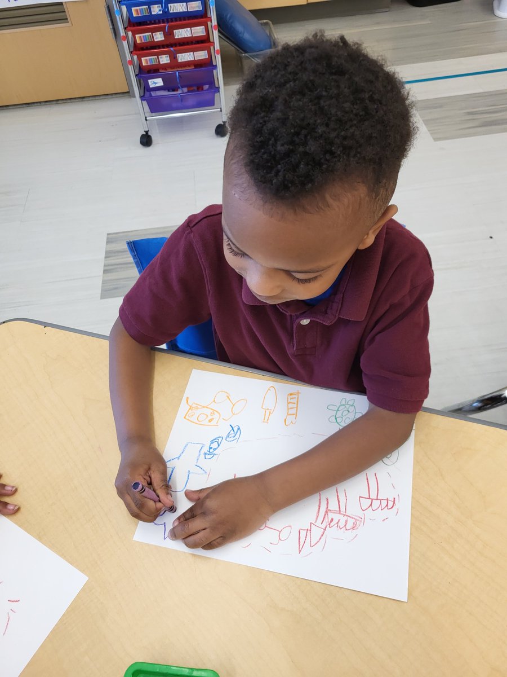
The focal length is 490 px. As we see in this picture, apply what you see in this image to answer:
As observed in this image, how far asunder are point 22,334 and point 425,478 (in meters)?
0.60

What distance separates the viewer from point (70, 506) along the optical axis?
1.93 feet

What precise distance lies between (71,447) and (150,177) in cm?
156

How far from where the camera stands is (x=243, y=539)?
553mm

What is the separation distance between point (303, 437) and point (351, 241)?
0.91ft

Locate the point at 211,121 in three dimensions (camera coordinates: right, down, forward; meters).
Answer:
(-0.19, -0.99, 2.22)

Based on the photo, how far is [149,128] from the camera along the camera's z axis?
2.22 m

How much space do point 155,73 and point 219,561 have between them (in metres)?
1.88

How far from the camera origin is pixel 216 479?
0.60 meters

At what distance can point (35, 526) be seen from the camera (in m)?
0.58

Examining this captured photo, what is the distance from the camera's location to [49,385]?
0.69m

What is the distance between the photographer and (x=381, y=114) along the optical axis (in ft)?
1.30

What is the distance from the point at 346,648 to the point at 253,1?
9.27ft

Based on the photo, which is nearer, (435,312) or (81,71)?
(435,312)

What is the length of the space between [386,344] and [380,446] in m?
0.12

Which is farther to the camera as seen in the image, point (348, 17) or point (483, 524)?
point (348, 17)

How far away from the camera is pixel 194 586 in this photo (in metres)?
0.52

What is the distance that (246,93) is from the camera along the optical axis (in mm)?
420

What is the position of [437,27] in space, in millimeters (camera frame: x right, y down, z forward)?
(966, -1628, 2568)

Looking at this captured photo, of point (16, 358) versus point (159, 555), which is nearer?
point (159, 555)

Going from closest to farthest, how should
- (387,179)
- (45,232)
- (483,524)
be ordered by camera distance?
(387,179) < (483,524) < (45,232)

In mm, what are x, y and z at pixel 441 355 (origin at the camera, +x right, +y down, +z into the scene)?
(528, 48, 1371)

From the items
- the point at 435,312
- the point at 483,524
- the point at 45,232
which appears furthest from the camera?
the point at 45,232
